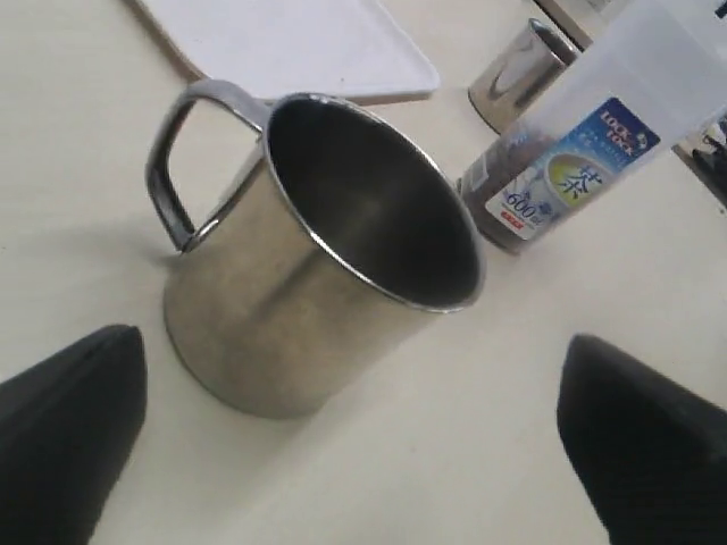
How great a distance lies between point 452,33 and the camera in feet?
1.98

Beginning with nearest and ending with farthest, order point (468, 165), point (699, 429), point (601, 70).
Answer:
point (699, 429) → point (601, 70) → point (468, 165)

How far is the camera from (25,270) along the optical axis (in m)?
0.17

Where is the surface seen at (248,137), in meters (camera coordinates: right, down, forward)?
(-0.057, -0.055, 0.281)

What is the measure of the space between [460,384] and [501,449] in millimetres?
33

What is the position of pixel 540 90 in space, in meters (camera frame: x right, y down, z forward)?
(0.147, -0.129, 0.462)

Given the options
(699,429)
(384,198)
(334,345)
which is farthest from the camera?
(384,198)

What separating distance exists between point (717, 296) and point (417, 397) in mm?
491

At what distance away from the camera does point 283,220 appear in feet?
0.45

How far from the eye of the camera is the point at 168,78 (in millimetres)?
273

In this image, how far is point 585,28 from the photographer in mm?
1171

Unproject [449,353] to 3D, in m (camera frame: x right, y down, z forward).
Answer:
(0.043, 0.052, 0.273)

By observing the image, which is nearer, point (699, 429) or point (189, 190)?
point (699, 429)

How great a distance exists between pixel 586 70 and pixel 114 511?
11.48 inches

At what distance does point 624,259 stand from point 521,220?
20.3cm

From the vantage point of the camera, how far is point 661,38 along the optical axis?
0.904 ft

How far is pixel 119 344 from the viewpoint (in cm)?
10.4

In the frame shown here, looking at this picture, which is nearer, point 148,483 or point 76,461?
point 76,461

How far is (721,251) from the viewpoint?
0.72m

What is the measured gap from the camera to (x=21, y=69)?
0.22 meters

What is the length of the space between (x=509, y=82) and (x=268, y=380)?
0.38 meters

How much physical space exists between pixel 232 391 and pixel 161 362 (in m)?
0.03

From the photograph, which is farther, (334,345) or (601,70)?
(601,70)
